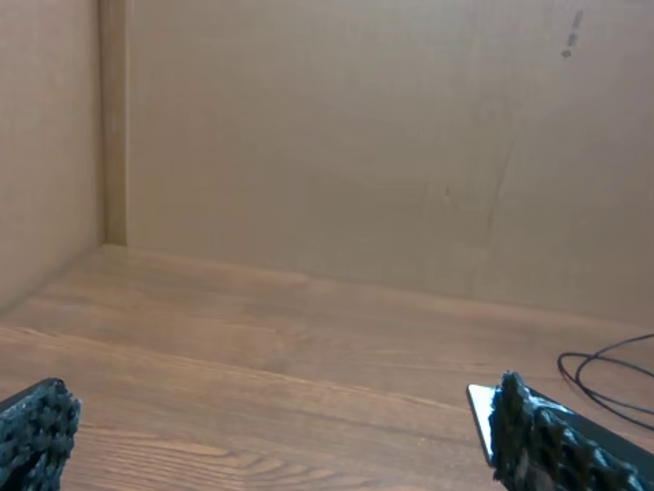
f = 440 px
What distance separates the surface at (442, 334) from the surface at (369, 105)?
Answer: 18.6 in.
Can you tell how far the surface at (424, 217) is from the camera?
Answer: 38.5 in.
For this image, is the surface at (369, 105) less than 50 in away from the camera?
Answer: Yes.
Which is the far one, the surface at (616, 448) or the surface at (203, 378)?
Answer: The surface at (203, 378).
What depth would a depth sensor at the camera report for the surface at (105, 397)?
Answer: 22.7 in.
